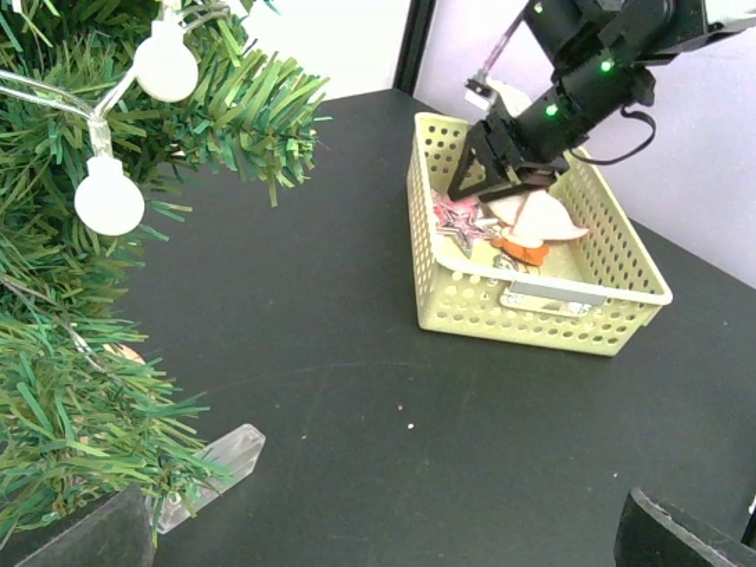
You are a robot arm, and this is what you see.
[INFO] sideways move to the white bulb at pixel column 110, row 204 (centimeters): left 6.9
[INFO] the white bulb at pixel column 110, row 204 distance to camera (centimeters): 13.3
[INFO] Image-frame vertical shift to point the fingers at the white bulb at pixel column 110, row 204: up
